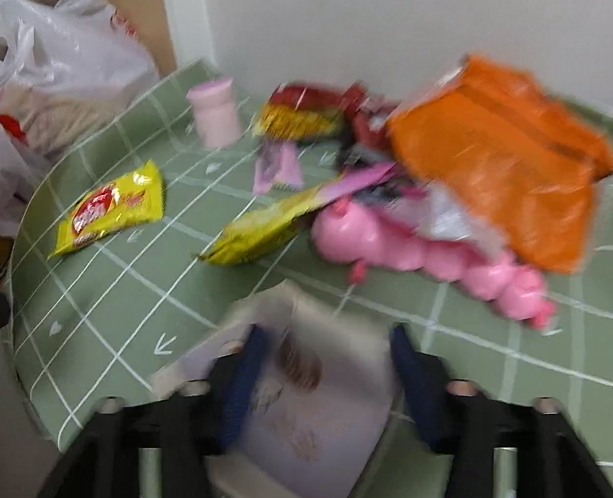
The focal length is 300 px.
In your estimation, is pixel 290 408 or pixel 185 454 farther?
pixel 290 408

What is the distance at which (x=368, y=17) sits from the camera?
0.23 m

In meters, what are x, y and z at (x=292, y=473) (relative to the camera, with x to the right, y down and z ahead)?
(-0.006, 0.076, 0.081)

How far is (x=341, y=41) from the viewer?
26.0 cm

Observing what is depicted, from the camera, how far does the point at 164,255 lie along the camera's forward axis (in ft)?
0.62

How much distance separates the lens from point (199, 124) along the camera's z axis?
27.4 centimetres

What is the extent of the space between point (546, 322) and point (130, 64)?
39.9 cm

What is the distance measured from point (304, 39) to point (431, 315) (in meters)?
0.31

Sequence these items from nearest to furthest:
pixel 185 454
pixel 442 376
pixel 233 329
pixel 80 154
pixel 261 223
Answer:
1. pixel 185 454
2. pixel 442 376
3. pixel 233 329
4. pixel 261 223
5. pixel 80 154

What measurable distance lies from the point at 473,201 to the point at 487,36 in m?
0.19

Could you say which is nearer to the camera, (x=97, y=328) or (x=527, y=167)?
(x=527, y=167)

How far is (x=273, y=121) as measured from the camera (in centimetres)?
21.5

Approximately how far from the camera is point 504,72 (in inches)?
5.50

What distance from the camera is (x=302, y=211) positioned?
0.14 m

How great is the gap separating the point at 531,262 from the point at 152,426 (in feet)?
0.58

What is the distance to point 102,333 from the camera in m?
0.15

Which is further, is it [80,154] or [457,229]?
[80,154]

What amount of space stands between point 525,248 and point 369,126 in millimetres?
134

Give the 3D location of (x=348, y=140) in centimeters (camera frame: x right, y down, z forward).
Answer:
(3.2, -8.6, 22.6)

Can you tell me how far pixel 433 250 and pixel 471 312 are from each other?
1.52 inches

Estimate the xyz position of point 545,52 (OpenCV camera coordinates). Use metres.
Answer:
(0.210, -0.181, 0.160)

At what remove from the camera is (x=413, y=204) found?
12.8cm

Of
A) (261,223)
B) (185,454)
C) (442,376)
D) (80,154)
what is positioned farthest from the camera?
(80,154)
